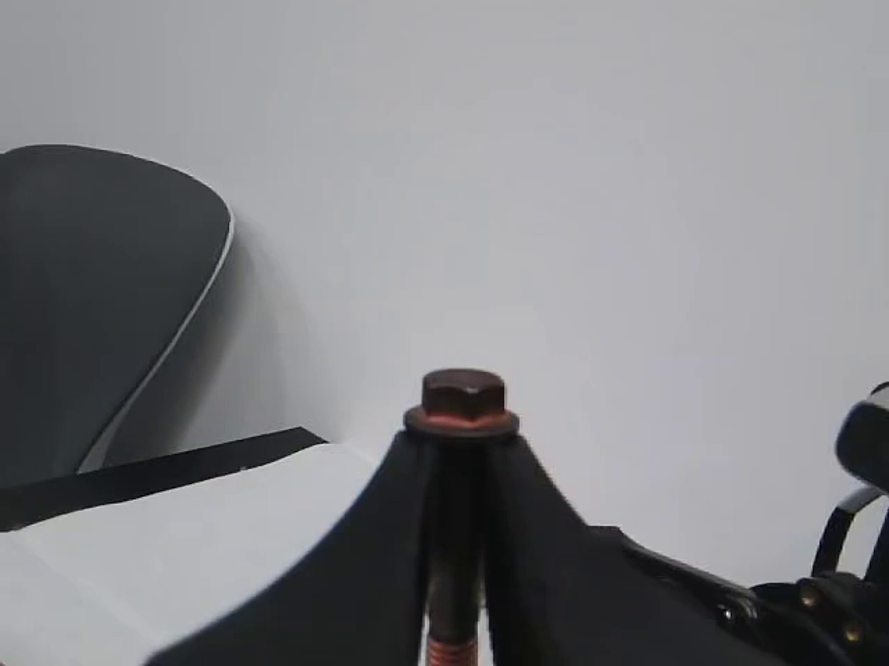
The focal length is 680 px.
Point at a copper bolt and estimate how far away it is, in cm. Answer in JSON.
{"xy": [460, 405], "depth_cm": 11.2}
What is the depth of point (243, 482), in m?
0.660
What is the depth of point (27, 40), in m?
1.105
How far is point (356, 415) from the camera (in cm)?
81.0
